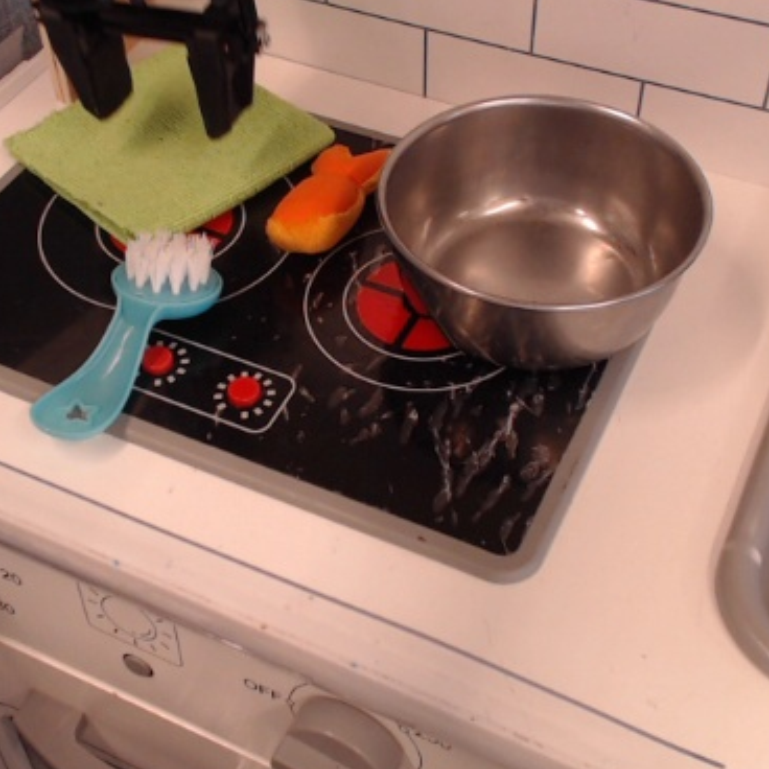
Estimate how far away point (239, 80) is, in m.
0.51
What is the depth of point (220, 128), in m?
0.50
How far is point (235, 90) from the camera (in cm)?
50.6
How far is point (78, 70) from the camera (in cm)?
51.0
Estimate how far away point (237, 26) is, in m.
0.48
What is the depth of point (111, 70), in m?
0.53
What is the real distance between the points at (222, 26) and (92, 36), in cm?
7.1
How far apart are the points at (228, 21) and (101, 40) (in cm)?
7.4
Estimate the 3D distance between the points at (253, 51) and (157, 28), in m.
0.04
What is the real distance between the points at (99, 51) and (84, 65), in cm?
1.1
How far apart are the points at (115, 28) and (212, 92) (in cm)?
4.9
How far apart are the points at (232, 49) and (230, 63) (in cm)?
0.5
